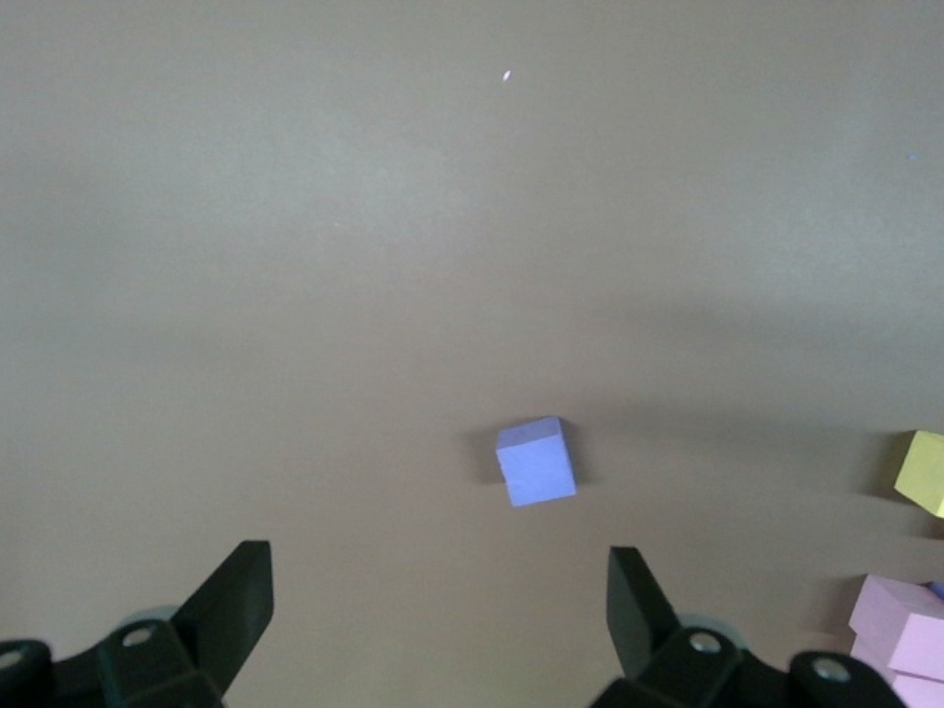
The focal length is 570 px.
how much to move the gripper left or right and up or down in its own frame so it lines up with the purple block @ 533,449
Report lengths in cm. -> right 6 and down 5
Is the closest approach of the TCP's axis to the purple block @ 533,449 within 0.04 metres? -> No
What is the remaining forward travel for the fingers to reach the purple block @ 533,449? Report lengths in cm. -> 35
